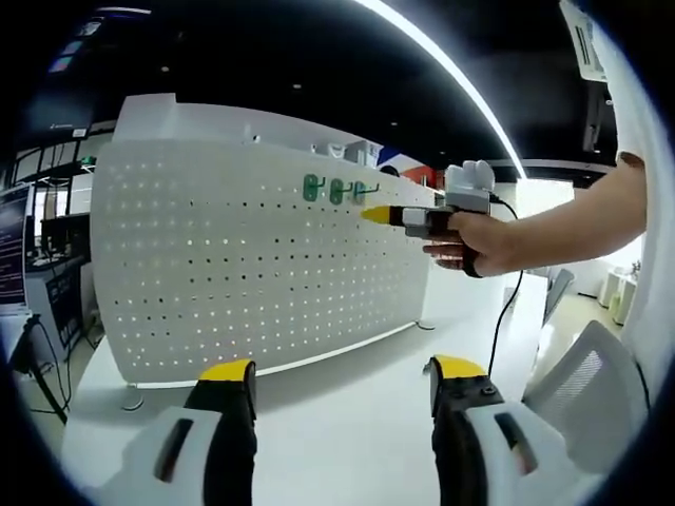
From where this photo was taken, how far away is the surface at (x=245, y=363)? Use cm. Leave out the unit.
9.5
The surface at (x=212, y=388) vs the surface at (x=223, y=244): is the first one nearer the camera?
Yep
Is the distance from the camera to the surface at (x=495, y=110) smaller than the distance from the camera to the white table at (x=348, y=422)?
Nope
Could you check which is nearer to the camera, the surface at (x=327, y=362) or the surface at (x=357, y=162)?
surface at (x=327, y=362)
Guess how far the surface at (x=333, y=205) is from the lens. Use cm. Leave out the unit.
37.1
What is the direct line distance between the surface at (x=495, y=110) and the white table at (x=348, y=422)? Use cm. Leave out the unit.
377.1
How far do you reckon the surface at (x=333, y=205) is from the surface at (x=327, y=362)? Use cm. Leave out the unit.
29.4
